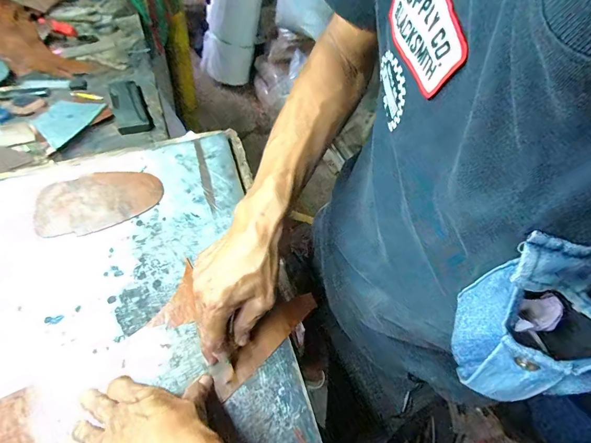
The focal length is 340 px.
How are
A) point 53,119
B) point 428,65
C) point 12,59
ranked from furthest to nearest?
point 12,59 > point 53,119 > point 428,65

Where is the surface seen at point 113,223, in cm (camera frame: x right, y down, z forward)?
(-24.5, 0.3, 45.5)

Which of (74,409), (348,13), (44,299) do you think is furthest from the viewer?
(44,299)

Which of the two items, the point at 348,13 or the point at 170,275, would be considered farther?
the point at 170,275

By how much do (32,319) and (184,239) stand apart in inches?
7.22

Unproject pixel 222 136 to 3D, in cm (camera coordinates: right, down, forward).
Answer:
(-11.8, -13.8, 54.7)

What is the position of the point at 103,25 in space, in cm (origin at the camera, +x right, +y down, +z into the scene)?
(-47.5, -48.6, 83.6)

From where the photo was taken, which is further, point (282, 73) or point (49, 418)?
point (282, 73)

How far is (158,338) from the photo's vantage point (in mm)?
374

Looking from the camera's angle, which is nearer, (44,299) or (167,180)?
(44,299)

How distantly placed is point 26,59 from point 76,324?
0.639 metres

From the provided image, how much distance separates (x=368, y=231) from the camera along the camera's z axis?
0.348 meters

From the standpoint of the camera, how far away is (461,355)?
0.657 feet

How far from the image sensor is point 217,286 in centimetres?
30.5

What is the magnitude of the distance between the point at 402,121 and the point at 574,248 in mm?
137

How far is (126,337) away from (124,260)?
0.098 m

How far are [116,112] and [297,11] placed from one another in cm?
133.5

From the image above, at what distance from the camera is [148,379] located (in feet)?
1.151

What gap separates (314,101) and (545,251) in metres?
0.261

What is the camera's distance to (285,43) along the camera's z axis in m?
1.804

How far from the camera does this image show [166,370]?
357 mm

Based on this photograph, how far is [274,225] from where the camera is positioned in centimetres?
32.1

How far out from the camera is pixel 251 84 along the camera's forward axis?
227.9 cm
